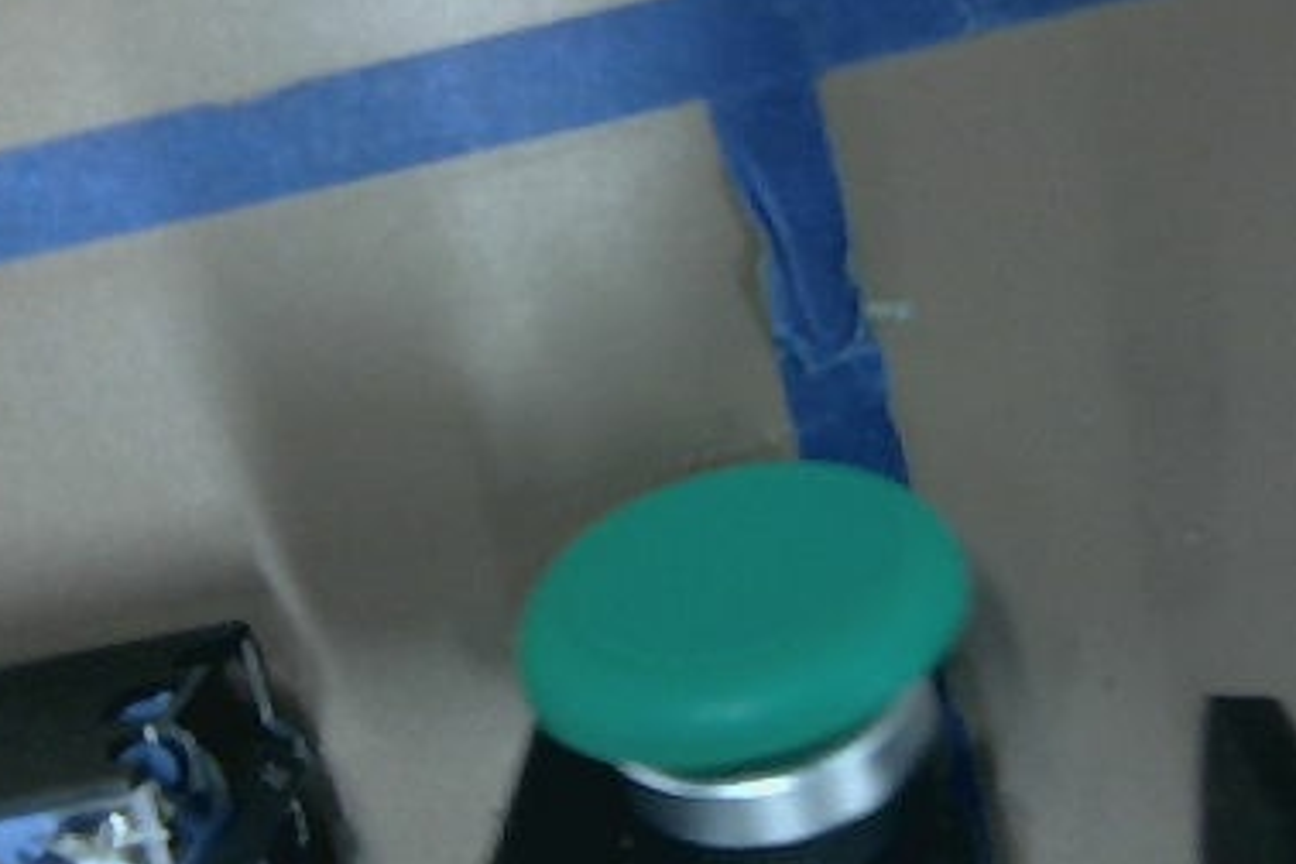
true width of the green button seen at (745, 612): 1.4 inches
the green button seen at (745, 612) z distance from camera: 4.9 inches
